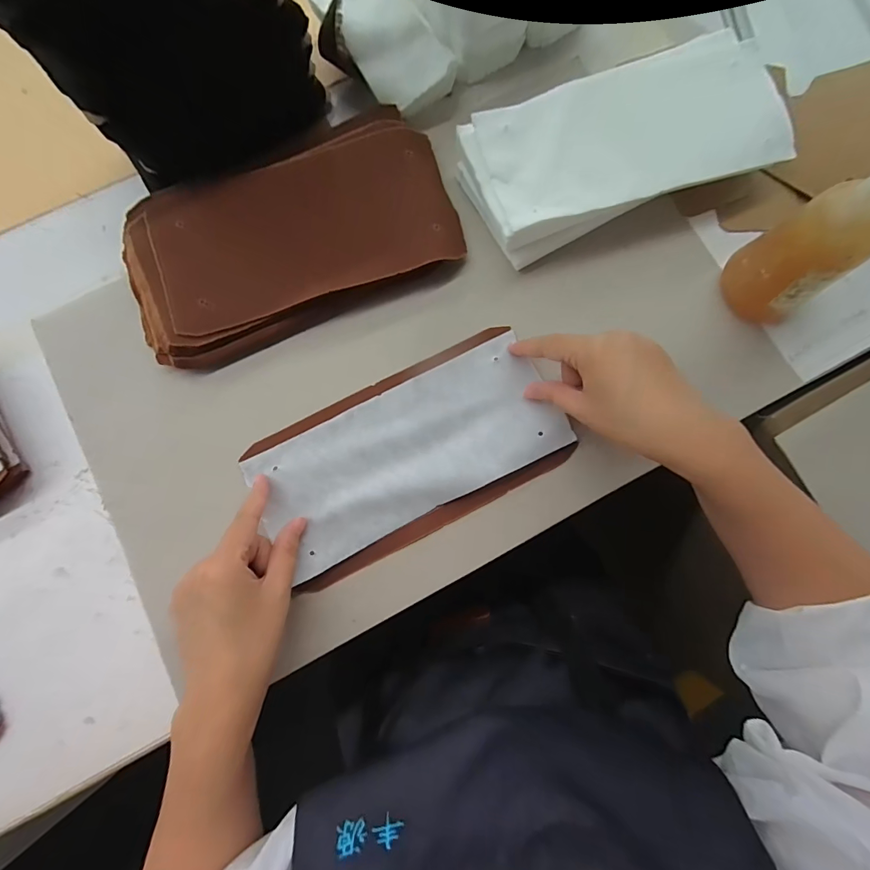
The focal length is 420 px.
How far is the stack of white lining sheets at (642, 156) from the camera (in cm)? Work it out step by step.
Opposite edges: (470, 201), (772, 79)
Physical size: about 28.0 cm
Size in the image = sqrt((772 - 470)^2 + (201 - 79)^2) = 326 px
Depth = focal length * physical size / size in the image = 420 * 28.0 / 326 = 36.1 cm
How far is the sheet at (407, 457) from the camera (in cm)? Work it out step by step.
Opposite edges: (265, 513), (539, 375)
Physical size: about 25.0 cm
Size in the image = sqrt((539 - 265)^2 + (513 - 375)^2) = 307 px
Depth = focal length * physical size / size in the image = 420 * 25.0 / 307 = 34.2 cm
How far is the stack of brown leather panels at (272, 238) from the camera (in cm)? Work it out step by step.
Opposite edges: (134, 298), (440, 175)
Physical size: about 28.5 cm
Size in the image = sqrt((440 - 134)^2 + (298 - 175)^2) = 330 px
Depth = focal length * physical size / size in the image = 420 * 28.5 / 330 = 36.3 cm
